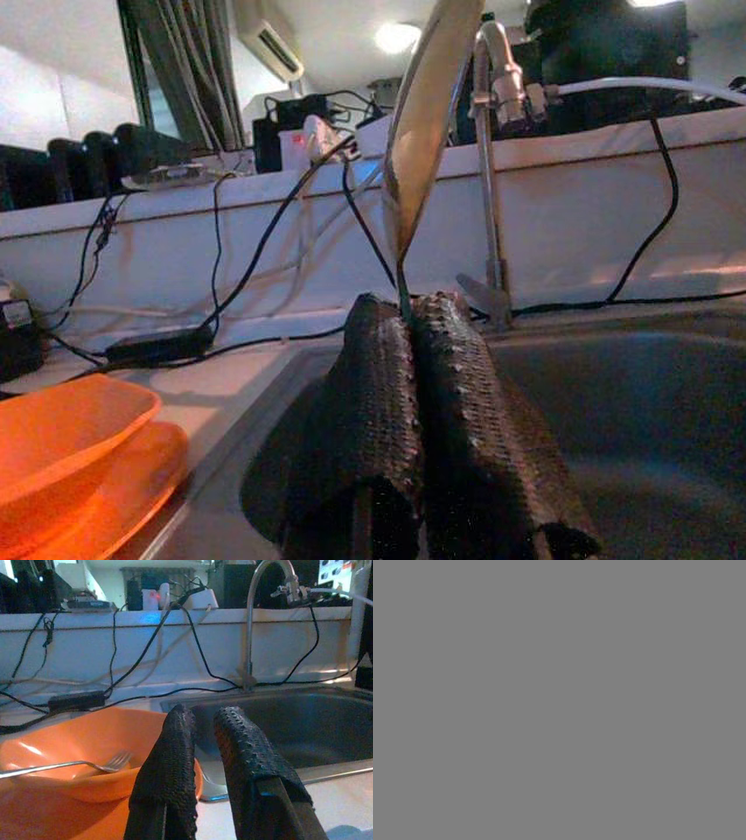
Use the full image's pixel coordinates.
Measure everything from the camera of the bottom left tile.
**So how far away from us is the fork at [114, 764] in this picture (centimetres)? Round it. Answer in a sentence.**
The camera's distance to the fork at [114, 764] comes out to 28 centimeters.

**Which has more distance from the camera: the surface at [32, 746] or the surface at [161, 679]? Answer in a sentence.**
Comparing the surface at [32, 746] and the surface at [161, 679], the more distant object is the surface at [161, 679].

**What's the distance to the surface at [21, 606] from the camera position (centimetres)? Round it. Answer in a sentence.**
The surface at [21, 606] appears at a camera distance of 58 centimeters.

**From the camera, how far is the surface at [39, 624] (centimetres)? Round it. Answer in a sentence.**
The image puts the surface at [39, 624] at a depth of 54 centimeters.

